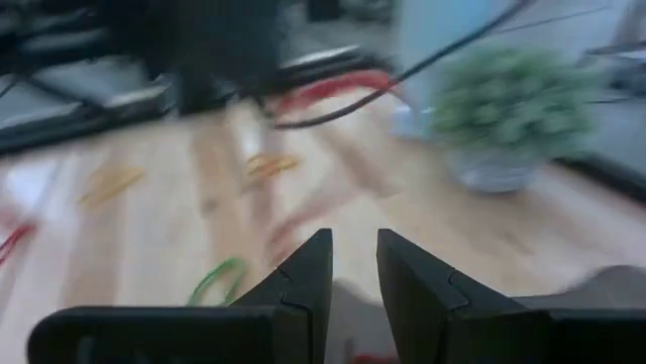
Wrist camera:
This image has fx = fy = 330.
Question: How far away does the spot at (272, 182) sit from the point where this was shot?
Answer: 40.3 cm

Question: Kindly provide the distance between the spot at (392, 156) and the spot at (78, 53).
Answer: 93.5 cm

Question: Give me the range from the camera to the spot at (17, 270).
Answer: 32.0 cm

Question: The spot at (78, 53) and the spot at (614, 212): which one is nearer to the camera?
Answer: the spot at (614, 212)

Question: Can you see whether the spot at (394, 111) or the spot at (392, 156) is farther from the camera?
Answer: the spot at (394, 111)

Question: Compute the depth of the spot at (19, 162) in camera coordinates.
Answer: 49.6 cm

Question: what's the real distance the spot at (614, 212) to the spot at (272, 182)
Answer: 35.9 cm

